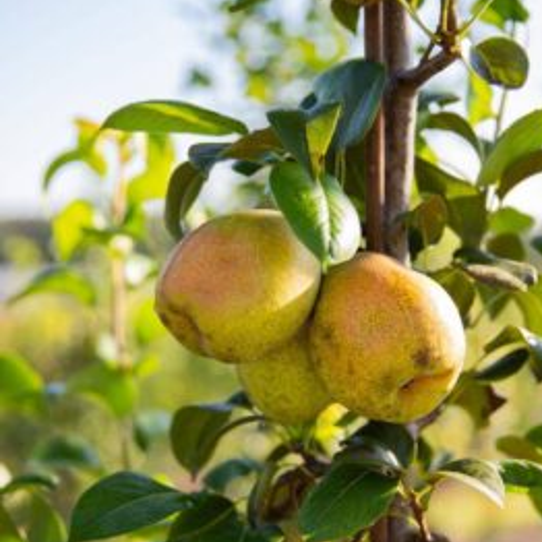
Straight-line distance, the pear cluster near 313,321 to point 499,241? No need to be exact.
About 0.28 metres.
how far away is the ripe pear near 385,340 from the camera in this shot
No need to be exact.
About 0.73 metres.
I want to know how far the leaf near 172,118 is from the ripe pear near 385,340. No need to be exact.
About 0.15 metres.
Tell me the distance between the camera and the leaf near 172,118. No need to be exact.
About 0.78 metres.
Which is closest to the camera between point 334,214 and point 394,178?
Point 334,214.
